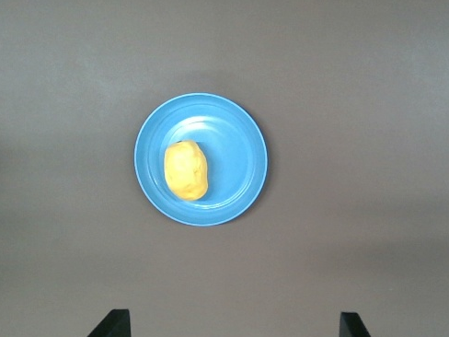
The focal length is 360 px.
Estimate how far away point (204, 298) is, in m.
0.589
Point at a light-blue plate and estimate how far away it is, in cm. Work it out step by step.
Location: (207, 119)
Edges: (153, 111), (248, 206)
Apparent size = √((248 − 153)² + (206 − 111)²) = 134 px
Actual size ≈ 19.9 cm
Distance = focal length × actual size ÷ apparent size = 360 × 19.9 ÷ 134 = 53.5 cm
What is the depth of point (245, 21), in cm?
52.0
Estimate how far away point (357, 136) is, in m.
0.543
